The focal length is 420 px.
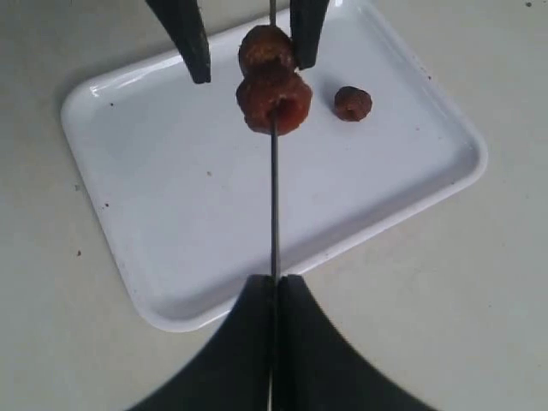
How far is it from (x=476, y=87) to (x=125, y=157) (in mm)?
272

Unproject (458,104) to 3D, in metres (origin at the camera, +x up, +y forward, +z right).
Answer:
(0.066, 0.328, 0.144)

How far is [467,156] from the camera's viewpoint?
0.996ft

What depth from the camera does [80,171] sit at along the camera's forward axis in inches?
11.09

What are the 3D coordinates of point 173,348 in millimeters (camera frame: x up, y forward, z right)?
(-92, 245, -57)

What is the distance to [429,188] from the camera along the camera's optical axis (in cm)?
29.2

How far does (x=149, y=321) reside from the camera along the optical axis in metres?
0.244

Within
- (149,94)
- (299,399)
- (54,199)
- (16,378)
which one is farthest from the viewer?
(149,94)

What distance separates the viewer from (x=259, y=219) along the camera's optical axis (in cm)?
28.0

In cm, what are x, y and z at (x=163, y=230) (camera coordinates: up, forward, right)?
(-2.7, 27.3, -7.1)

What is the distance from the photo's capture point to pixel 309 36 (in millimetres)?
132

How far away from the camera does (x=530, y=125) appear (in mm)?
323

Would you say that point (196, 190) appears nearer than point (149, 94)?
Yes

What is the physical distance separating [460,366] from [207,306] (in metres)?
0.153

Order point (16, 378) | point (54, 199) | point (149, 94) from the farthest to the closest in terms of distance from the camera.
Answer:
point (149, 94), point (54, 199), point (16, 378)

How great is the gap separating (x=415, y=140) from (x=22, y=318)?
281 millimetres

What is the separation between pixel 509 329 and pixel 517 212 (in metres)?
0.080

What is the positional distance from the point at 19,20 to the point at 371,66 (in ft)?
0.924

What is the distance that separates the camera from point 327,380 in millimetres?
69

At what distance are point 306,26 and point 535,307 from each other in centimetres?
24.0

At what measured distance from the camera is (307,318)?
9.1 centimetres

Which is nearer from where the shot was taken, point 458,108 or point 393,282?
point 393,282

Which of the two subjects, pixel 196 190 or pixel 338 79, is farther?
pixel 338 79
